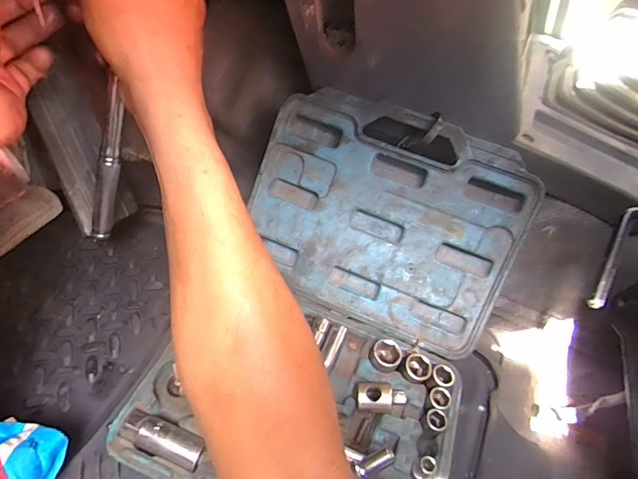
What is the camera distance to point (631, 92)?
0.376 metres

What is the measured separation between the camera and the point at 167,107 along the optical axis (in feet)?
0.741

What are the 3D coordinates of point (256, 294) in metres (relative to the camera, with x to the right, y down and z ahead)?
(-0.037, 0.032, 0.234)

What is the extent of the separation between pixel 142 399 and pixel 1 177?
19.0 cm

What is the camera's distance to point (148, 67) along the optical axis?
22.4cm

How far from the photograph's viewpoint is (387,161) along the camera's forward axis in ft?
1.237

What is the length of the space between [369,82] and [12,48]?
0.267 m

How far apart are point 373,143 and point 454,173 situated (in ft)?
0.251

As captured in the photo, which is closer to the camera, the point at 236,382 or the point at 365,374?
the point at 236,382

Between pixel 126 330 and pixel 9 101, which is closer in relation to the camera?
pixel 9 101

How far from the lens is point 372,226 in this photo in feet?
1.268

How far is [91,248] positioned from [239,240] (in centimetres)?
26.7

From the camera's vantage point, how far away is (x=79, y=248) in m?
0.418

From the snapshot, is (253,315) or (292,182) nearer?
(253,315)

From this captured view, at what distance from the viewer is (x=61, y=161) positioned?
1.110 ft

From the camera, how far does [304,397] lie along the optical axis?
0.758 ft

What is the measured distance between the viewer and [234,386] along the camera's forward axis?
225 millimetres

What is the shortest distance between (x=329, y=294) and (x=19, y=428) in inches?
10.02

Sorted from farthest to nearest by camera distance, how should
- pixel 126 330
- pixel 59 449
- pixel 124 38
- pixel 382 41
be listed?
pixel 126 330
pixel 382 41
pixel 59 449
pixel 124 38

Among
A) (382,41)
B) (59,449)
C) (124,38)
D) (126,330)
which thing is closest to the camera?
(124,38)

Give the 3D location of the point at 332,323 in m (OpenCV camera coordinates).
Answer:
(0.013, 0.078, 0.374)

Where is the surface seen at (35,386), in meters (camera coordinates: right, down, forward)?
(-0.237, 0.122, 0.336)

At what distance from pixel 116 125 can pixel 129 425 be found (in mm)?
221
